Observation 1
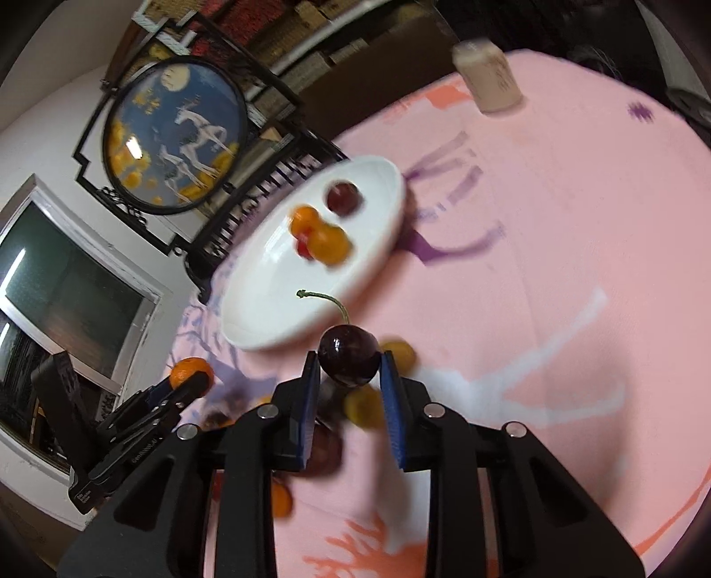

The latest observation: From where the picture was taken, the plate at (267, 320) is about 28.1 centimeters away.
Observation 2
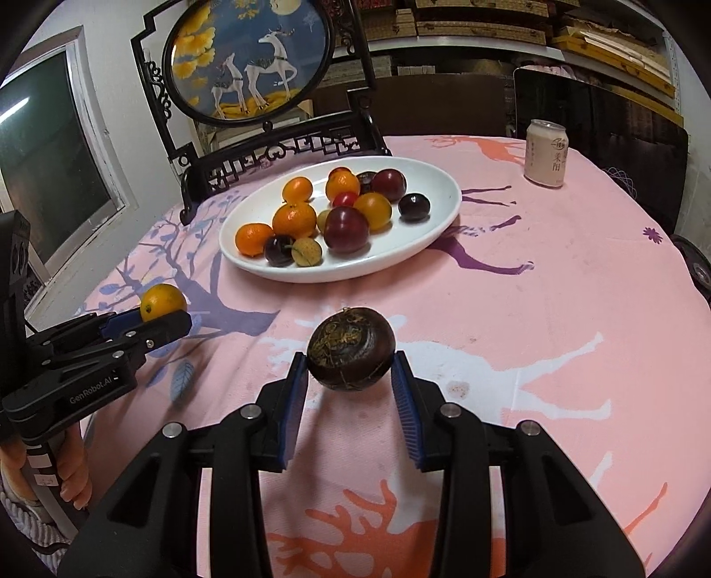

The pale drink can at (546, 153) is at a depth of 26.0 centimeters.
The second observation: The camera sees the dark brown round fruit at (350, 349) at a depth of 11.1 centimeters.
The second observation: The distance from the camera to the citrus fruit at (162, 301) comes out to 15.1 centimeters.
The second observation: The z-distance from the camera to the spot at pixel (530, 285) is 18.0 centimeters.
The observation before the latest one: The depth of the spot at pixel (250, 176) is 44.3 centimeters.
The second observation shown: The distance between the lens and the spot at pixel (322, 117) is 41.4 centimeters.
